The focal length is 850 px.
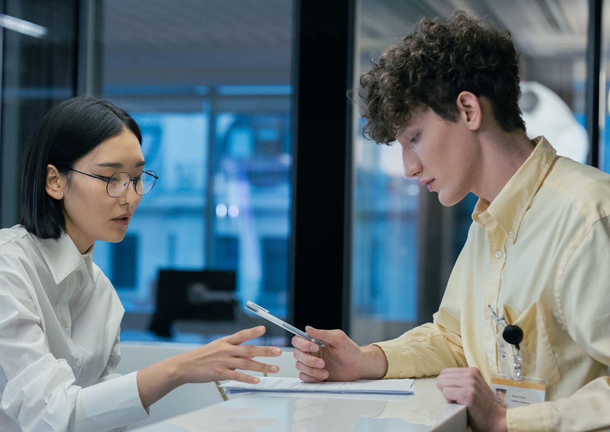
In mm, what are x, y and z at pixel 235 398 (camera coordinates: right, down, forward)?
(-134, 351, 1624)

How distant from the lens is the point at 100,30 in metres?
6.11

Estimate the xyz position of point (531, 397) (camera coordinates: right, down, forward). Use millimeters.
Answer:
(430, 344, 1610)

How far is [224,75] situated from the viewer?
10.8 meters

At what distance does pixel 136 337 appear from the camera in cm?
1076

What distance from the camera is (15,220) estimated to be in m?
5.93

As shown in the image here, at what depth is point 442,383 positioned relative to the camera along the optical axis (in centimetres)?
157

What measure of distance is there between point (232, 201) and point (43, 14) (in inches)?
240

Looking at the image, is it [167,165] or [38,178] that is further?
[167,165]

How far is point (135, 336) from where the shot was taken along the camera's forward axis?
10.9 meters

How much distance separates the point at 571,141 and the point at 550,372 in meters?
3.80

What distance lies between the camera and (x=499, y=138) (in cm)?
182

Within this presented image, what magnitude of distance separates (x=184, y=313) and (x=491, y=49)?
5701 millimetres

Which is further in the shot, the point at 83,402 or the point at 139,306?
the point at 139,306

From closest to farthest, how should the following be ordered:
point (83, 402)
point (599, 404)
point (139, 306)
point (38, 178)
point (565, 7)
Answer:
1. point (599, 404)
2. point (83, 402)
3. point (38, 178)
4. point (565, 7)
5. point (139, 306)

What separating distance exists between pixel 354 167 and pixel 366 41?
0.81 meters

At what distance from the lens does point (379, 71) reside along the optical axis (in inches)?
74.9

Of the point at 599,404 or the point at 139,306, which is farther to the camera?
the point at 139,306

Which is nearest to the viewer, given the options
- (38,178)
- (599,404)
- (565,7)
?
(599,404)

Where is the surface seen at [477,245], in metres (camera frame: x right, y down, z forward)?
(0.39, 0.07, 1.91)

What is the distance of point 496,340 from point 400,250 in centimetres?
383

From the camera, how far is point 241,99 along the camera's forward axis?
36.9 feet

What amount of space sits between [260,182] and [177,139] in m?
1.32
